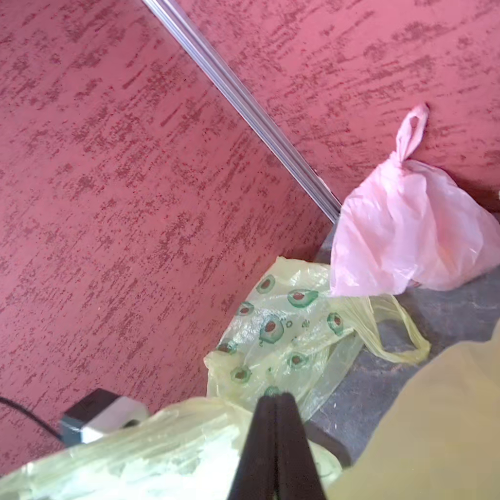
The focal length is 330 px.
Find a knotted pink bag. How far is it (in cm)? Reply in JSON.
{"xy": [415, 230], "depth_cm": 45.5}
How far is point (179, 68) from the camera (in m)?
0.651
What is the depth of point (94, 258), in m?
0.591
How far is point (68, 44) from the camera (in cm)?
55.1
